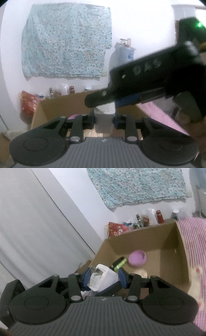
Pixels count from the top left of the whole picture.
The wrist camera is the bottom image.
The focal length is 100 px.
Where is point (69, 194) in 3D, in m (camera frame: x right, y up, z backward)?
(-0.394, 0.600, -0.925)

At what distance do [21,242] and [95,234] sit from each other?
91.5 centimetres

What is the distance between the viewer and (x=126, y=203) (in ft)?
4.363

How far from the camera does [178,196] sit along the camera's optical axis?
0.865m

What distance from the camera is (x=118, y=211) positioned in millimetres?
1477

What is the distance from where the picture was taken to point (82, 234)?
4.249 feet

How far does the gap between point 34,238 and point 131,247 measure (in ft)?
3.411

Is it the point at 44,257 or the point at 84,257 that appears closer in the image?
the point at 44,257

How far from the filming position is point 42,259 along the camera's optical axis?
95.5 cm

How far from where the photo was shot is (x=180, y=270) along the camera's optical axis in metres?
0.243

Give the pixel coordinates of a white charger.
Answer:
(103, 279)

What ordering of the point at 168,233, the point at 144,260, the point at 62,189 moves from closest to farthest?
the point at 168,233 → the point at 144,260 → the point at 62,189

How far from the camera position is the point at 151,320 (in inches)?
1.41

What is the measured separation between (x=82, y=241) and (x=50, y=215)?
0.586 meters

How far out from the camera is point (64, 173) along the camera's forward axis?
84.8cm

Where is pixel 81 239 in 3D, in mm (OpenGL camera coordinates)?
(-337, 117, -1373)

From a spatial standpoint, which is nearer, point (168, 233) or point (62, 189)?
point (168, 233)

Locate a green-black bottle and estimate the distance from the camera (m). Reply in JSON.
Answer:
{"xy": [119, 264], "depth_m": 0.419}

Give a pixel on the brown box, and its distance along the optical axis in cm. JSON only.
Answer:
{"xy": [171, 250], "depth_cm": 31.8}

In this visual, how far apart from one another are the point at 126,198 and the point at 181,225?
3.596 feet

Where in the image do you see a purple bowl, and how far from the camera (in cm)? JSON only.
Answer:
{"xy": [137, 259], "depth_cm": 39.2}
